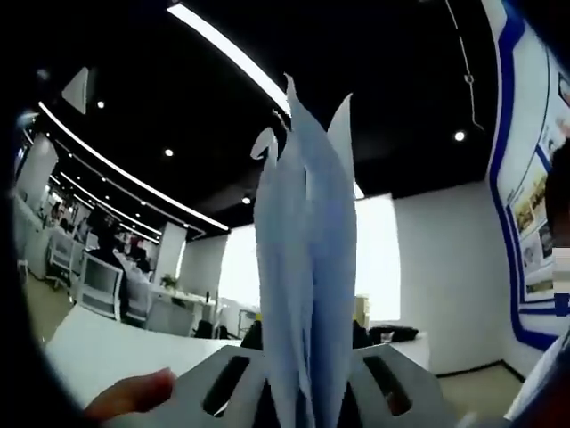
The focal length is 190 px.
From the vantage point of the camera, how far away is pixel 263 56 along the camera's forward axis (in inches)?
47.91

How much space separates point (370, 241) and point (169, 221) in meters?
5.551

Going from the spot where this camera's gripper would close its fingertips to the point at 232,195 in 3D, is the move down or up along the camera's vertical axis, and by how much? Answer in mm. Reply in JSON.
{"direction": "up", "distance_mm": 405}

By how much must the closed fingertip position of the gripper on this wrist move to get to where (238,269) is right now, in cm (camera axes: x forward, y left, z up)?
(387.1, 145.3, -120.3)

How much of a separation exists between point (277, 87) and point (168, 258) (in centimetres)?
554.0

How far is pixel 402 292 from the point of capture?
6.525ft

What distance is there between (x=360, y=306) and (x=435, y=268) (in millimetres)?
1192

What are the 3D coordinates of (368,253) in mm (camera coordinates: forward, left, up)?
(2526, -943, -553)

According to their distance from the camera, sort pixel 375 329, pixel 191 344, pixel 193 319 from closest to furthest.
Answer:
pixel 191 344, pixel 193 319, pixel 375 329

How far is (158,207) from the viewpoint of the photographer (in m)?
4.265

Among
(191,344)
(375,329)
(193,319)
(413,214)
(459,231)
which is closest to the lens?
(191,344)

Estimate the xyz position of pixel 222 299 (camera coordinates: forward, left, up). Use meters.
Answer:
(3.846, 1.889, -1.995)

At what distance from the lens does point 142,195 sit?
12.297ft

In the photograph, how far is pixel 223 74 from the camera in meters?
1.361

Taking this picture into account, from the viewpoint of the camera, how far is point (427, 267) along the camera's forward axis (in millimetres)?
1916

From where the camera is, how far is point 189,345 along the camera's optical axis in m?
0.676

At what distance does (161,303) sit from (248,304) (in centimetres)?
262.8

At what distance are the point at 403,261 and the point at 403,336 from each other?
46.55 inches

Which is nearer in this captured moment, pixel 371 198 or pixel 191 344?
pixel 191 344

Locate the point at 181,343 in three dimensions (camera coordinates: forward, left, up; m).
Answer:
(0.653, 0.632, -0.673)

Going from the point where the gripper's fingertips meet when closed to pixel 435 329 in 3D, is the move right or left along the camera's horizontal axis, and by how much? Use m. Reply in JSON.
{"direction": "right", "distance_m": 1.592}

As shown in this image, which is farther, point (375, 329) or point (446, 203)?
point (446, 203)

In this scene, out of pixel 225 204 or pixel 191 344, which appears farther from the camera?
pixel 225 204

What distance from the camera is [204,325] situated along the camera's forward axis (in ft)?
7.570

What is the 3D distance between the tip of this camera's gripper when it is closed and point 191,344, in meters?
1.055

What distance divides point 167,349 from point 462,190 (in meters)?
3.347

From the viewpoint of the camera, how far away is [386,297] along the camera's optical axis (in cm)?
209.4
